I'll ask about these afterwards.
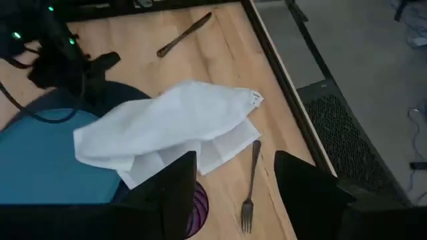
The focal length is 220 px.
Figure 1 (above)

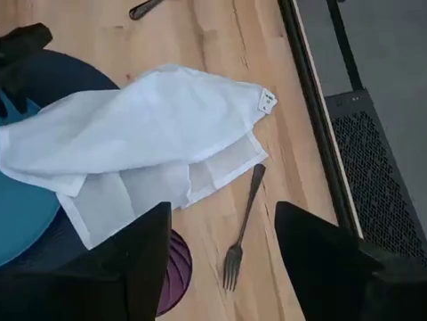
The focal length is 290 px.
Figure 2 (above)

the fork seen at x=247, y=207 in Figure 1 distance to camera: 47.2 centimetres
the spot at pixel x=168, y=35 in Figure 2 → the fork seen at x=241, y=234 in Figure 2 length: 36.7 centimetres
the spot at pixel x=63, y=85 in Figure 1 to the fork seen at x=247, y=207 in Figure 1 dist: 45.4 centimetres
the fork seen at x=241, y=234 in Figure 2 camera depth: 46.6 centimetres
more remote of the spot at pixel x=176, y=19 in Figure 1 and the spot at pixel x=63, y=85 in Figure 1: The spot at pixel x=176, y=19 in Figure 1
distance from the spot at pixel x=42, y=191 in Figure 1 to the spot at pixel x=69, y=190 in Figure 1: 4.9 centimetres
